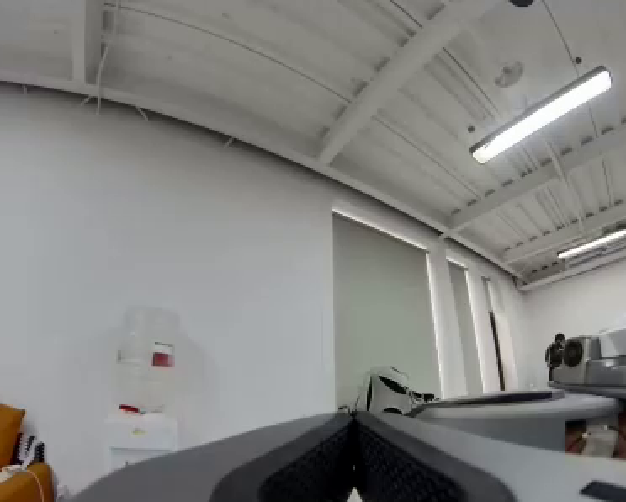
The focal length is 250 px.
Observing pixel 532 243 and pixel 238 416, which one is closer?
pixel 238 416

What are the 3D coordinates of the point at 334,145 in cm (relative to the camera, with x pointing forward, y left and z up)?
(200.2, -15.4, 85.2)

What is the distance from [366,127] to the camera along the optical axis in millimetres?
2048

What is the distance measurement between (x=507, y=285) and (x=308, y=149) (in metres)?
4.370

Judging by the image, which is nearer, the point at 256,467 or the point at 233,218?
the point at 256,467

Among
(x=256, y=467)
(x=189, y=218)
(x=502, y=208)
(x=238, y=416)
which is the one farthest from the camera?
(x=502, y=208)

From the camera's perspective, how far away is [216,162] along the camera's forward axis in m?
1.910

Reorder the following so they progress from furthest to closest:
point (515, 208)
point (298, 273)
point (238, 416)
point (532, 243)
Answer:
1. point (532, 243)
2. point (515, 208)
3. point (298, 273)
4. point (238, 416)

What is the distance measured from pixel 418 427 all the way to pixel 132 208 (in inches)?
72.94

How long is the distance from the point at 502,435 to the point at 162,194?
1.927 meters

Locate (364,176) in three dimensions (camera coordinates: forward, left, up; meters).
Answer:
(2.405, -0.482, 0.734)

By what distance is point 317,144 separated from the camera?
2.225m

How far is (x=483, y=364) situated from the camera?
2805mm

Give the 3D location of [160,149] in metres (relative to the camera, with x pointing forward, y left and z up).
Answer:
(1.727, 1.115, 0.753)

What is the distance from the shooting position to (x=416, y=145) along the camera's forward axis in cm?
215.5

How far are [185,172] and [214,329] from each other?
3.648ft

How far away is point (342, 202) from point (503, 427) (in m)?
2.421

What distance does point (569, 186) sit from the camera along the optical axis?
204.4 centimetres

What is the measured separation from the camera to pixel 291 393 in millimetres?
1452

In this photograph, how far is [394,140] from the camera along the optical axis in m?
2.136

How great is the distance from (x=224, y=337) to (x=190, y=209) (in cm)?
86.3

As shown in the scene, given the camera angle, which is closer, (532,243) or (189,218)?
(189,218)

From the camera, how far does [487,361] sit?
9.440 feet
